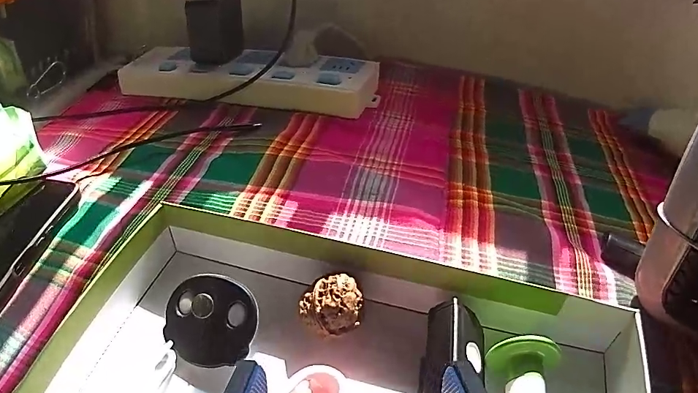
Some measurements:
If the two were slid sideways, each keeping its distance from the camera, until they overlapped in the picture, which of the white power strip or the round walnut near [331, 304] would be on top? The round walnut
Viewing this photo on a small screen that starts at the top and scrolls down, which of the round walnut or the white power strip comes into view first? The white power strip
